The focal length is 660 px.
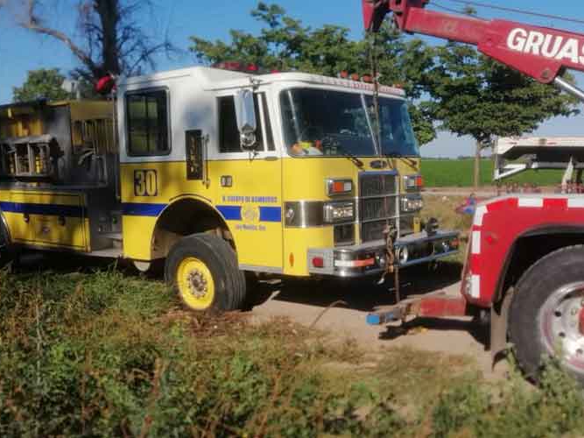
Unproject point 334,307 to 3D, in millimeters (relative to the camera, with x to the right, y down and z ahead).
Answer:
(488, 1032, 7712)

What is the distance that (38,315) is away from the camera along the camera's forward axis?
4580 mm

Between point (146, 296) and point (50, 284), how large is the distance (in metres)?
1.10

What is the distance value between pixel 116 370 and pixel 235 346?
1464mm

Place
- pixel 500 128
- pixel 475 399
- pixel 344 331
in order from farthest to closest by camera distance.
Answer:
pixel 500 128
pixel 344 331
pixel 475 399

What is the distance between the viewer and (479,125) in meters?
20.6

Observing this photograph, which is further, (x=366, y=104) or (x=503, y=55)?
(x=366, y=104)

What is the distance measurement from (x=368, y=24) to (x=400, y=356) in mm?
3687

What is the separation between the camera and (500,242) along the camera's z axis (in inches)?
188

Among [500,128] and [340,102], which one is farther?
[500,128]

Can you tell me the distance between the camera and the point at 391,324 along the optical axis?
6.64m

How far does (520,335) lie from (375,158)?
120 inches

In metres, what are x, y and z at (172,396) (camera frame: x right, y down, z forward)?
(-0.60, 0.90, 3.38)

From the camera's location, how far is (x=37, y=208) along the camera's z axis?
359 inches

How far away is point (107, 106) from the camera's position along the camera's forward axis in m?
9.48

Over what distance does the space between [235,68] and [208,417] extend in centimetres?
505

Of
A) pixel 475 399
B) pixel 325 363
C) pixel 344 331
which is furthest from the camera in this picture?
pixel 344 331

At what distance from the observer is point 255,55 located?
24854 mm

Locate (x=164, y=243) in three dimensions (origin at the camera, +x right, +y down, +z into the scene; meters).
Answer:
(-1.49, 0.28, 7.80)

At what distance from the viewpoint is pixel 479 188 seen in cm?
2431

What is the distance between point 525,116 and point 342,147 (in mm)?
15249

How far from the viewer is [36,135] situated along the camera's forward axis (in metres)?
9.69

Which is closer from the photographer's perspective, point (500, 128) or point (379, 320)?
point (379, 320)
